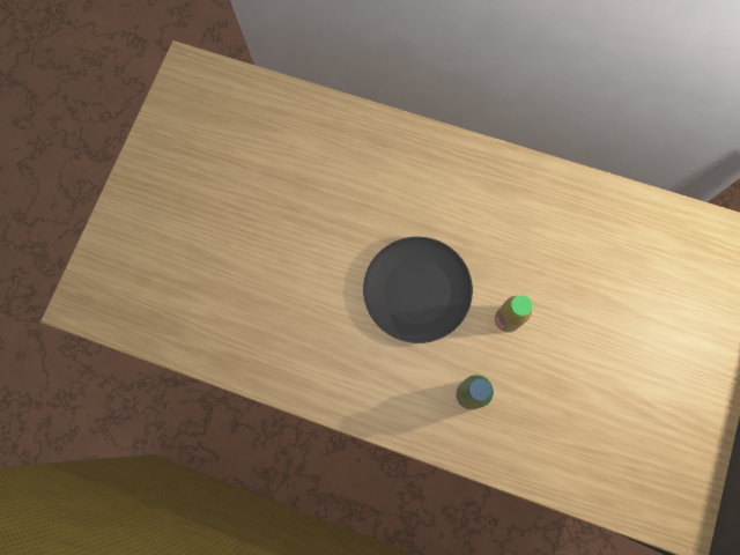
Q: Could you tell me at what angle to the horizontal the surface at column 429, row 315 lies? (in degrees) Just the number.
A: 1
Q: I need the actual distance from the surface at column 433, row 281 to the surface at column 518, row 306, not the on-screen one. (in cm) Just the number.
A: 17.6
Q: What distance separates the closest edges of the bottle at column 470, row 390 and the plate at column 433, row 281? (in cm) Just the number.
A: 7.4
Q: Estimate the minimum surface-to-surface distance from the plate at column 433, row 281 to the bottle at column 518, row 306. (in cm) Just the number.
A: 4.3
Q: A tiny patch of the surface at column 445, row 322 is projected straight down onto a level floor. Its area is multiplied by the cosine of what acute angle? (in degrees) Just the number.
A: 24
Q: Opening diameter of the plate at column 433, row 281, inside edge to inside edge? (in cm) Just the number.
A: 17.3
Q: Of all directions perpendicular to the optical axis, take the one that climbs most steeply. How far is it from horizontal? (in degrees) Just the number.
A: 14
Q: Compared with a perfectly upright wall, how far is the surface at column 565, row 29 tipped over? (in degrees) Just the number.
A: 0
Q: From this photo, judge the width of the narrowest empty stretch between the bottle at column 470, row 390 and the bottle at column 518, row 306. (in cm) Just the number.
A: 9.1
